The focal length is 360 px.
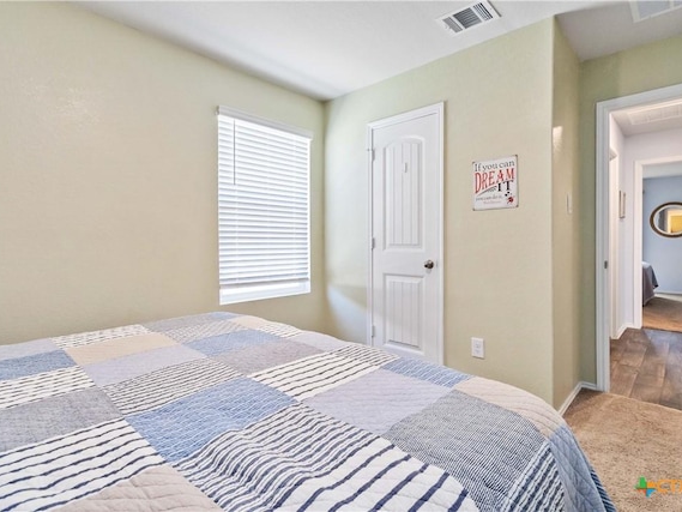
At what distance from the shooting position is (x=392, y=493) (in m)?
0.56

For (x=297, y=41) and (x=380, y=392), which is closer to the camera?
(x=380, y=392)

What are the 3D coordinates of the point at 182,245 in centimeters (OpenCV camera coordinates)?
(-104, -7, 244)

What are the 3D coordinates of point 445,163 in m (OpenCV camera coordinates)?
(0.74, -0.66, 2.55)

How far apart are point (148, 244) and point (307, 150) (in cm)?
156

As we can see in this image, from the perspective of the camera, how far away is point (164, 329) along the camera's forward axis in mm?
1716

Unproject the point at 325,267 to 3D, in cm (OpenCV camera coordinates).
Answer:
(-14, 11, 337)

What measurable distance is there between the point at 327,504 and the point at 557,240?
2.15 meters

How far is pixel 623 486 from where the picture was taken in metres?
1.56

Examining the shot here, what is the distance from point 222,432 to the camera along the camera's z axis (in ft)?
2.50

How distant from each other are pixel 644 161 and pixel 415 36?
146 inches

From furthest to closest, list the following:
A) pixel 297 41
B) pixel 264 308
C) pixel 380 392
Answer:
1. pixel 264 308
2. pixel 297 41
3. pixel 380 392

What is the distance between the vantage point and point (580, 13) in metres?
2.02

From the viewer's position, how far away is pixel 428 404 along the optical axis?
0.86 metres

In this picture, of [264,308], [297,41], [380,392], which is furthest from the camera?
[264,308]

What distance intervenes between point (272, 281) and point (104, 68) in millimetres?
1723

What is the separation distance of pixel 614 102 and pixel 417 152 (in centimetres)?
136

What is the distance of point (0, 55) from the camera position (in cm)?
178

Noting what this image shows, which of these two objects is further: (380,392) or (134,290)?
(134,290)

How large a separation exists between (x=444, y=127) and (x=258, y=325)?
186 cm

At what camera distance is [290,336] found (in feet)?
4.97

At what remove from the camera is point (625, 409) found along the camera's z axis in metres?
2.22

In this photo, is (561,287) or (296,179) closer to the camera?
(561,287)
